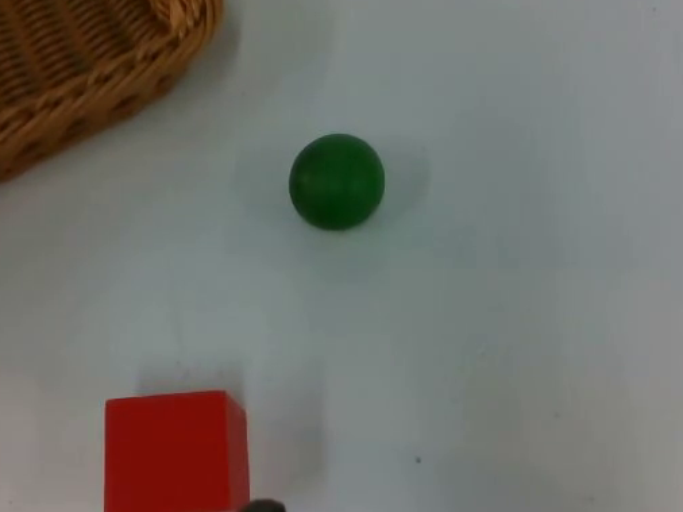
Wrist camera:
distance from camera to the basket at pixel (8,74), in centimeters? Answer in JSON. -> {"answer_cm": 41.7}
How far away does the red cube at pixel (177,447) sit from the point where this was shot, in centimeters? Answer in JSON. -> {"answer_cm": 31.8}
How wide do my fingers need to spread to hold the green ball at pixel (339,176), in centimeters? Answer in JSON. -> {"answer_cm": 4.2}
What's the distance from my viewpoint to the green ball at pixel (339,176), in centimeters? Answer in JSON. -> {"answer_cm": 35.9}
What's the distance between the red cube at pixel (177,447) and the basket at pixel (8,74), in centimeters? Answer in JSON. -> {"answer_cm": 22.5}
